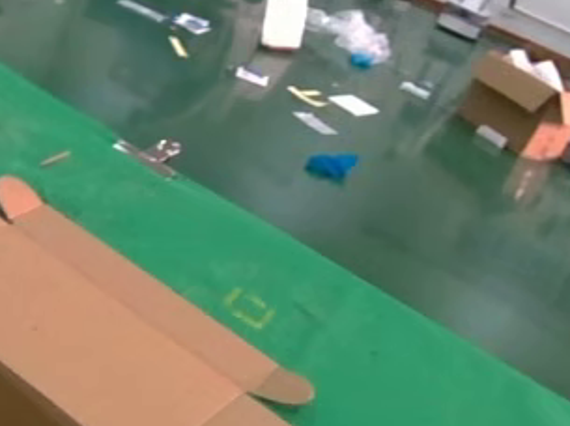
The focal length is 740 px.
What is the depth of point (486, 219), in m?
3.099
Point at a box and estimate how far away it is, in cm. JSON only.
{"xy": [539, 118], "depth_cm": 386.1}
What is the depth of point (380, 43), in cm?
496.6
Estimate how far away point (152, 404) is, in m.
0.429
